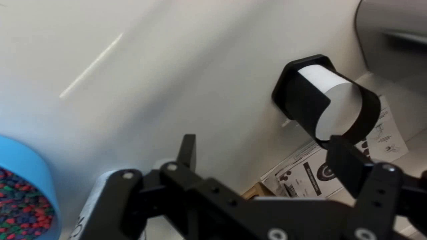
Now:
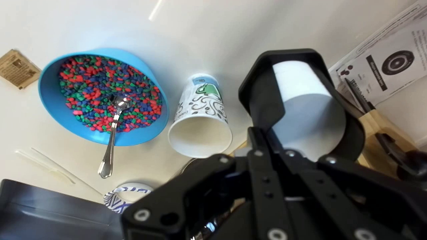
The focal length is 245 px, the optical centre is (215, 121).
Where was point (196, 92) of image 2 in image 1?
hidden
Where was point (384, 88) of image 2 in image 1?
[318, 193]
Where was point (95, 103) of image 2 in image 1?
out of view
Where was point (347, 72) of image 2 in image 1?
[286, 178]
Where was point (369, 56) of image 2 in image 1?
[306, 163]
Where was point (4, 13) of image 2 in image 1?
out of view
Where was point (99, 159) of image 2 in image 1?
out of view
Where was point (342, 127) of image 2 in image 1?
moved
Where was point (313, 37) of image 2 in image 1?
[253, 140]
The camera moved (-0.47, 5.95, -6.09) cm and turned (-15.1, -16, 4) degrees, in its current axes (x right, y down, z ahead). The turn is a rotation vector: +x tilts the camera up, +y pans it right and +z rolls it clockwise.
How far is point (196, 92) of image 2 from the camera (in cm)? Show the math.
In image 1: hidden, so can't triangulate
Estimated depth ≈ 35.5 cm
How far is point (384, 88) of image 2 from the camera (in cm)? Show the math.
In image 1: (318, 193)
Lens distortion: small
With the camera's turn undone = (318, 193) rotated by (15.1, 16, -4) degrees = (409, 122)
Disparity in y = 122 - 88 = 34 px
Pixels from centre = 122 - 121 = 1 px
Depth = (focal length × move down - pixels from centre × move ahead) / disparity = (245 × 5.95 - 1 × (-6.09)) / 34 = (1457.75 - (-6.09)) / 34 = 1463.84 / 34 = 43.1 cm
